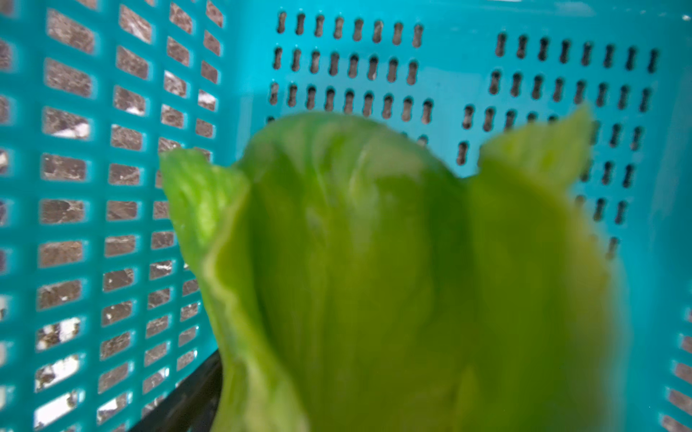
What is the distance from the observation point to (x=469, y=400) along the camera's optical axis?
7.4 cm

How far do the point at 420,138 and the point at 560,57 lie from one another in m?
0.069

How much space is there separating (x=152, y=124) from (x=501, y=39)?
143 millimetres

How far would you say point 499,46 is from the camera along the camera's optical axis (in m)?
0.108

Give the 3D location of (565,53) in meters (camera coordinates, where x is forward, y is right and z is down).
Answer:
(0.106, 0.097, -0.067)

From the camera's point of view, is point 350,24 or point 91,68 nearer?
point 91,68

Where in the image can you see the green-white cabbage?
(374, 280)

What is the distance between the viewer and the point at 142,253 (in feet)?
0.270

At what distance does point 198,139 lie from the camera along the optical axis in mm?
96

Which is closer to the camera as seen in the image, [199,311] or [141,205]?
[141,205]

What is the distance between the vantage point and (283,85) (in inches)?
4.46

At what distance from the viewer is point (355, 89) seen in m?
0.111

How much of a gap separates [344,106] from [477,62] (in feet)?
0.200

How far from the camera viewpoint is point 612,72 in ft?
0.339

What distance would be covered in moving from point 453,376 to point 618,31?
14.7cm

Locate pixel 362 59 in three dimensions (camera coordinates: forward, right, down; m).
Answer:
(0.110, 0.008, -0.066)

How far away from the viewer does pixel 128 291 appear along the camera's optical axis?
8.0 centimetres
